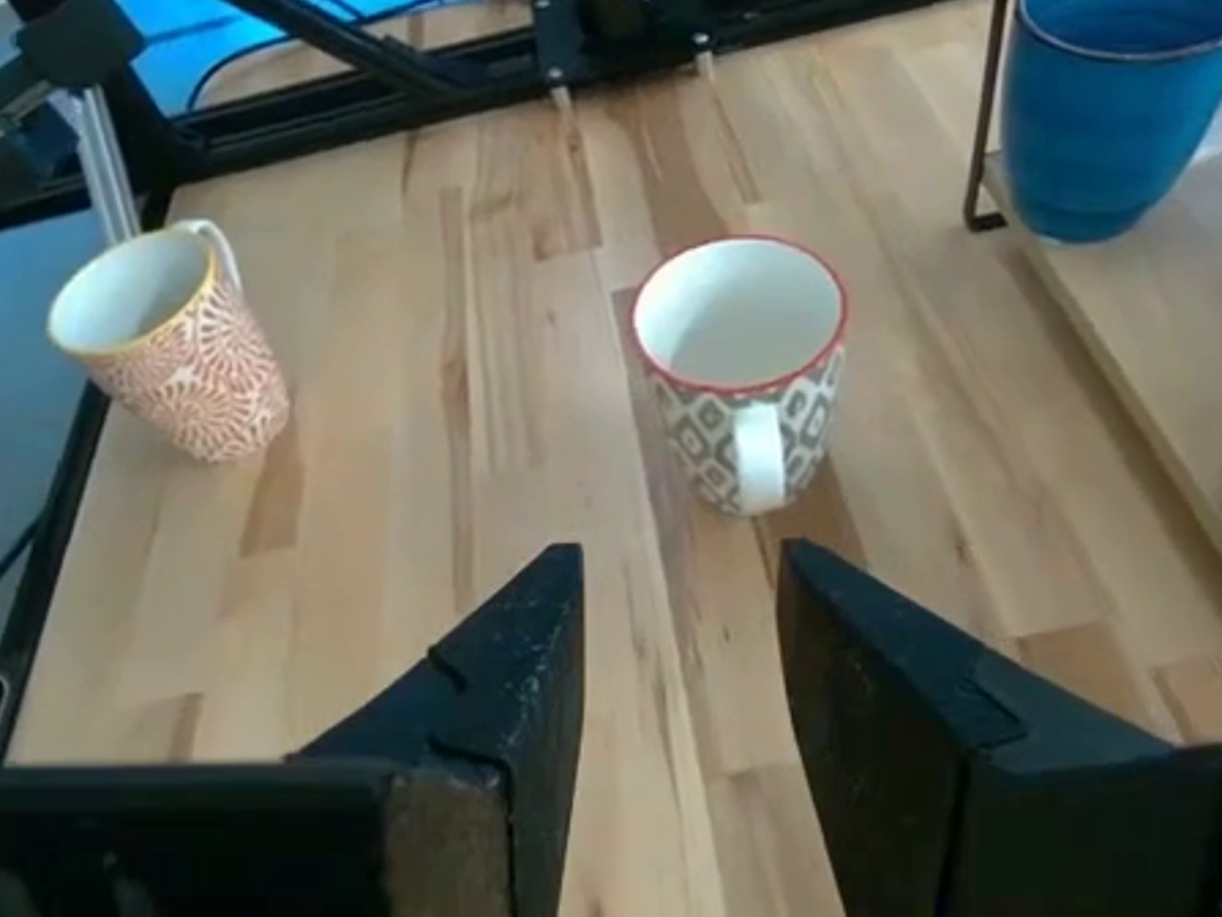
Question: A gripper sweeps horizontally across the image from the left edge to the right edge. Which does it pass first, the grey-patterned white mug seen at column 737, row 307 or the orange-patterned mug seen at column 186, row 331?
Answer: the orange-patterned mug

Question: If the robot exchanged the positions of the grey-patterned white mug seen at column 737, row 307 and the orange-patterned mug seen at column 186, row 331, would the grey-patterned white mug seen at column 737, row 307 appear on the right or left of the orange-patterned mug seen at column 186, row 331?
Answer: left

